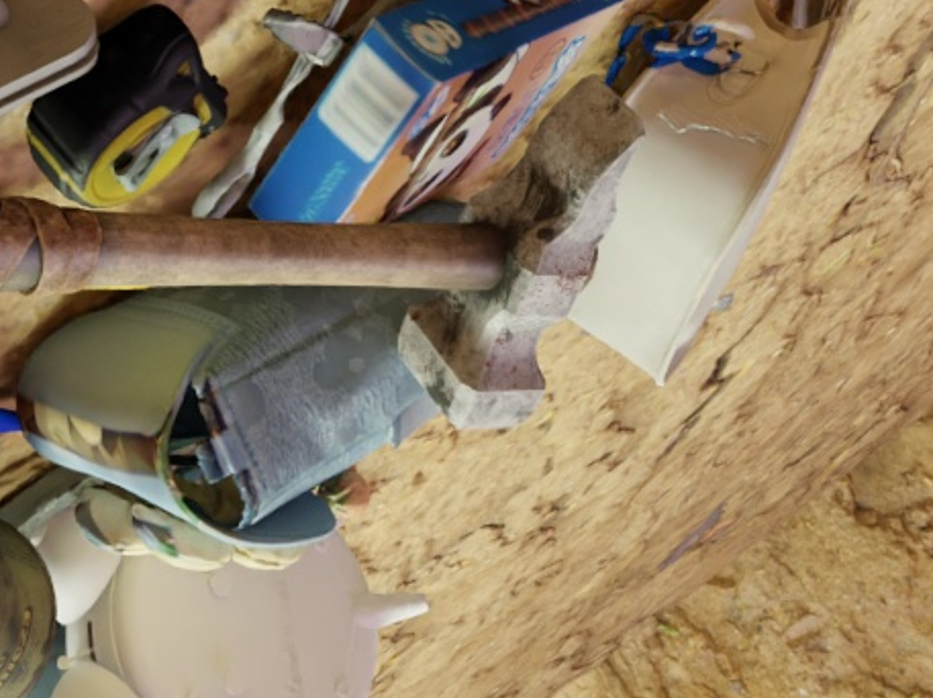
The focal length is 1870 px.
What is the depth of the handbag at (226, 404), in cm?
71.1
